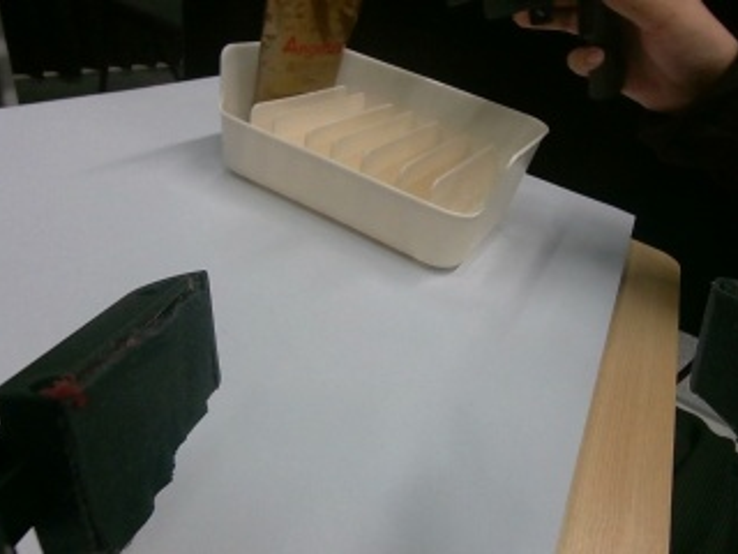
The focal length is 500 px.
[INFO] the spot at <125, 118> to the spot at <533, 222> dist (meters): 0.382
[INFO] true distance the spot at <471, 165> to the spot at <224, 81> (meters): 0.199
[INFO] straight-line distance the spot at <160, 72> to the spot at <181, 511> (meters): 2.589
[INFO] the spot at <224, 81> or the spot at <160, 72> in front: spot at <224, 81>
[INFO] the spot at <125, 118> depth estimate (meters): 0.464
[INFO] depth reading for the spot at <181, 511> (meters): 0.190
[INFO] camera depth of the spot at <160, 303> (meters): 0.076
